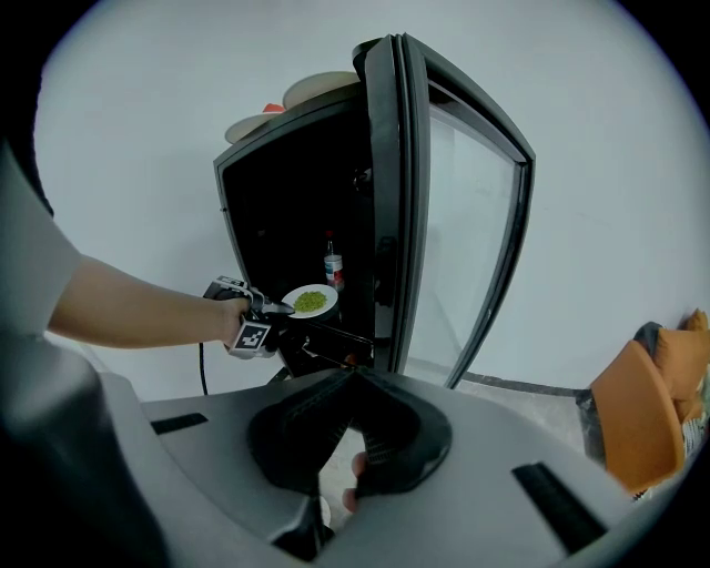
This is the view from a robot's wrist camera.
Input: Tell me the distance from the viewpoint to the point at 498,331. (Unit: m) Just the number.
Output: 0.526
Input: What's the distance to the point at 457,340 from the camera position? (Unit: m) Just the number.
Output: 0.451
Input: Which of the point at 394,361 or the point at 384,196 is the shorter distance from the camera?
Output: point at 384,196
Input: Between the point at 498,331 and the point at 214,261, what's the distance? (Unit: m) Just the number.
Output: 1.111
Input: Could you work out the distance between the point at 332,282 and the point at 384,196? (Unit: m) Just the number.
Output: 0.491
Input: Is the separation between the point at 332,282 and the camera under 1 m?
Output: Yes.
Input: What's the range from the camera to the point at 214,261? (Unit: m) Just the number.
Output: 0.507
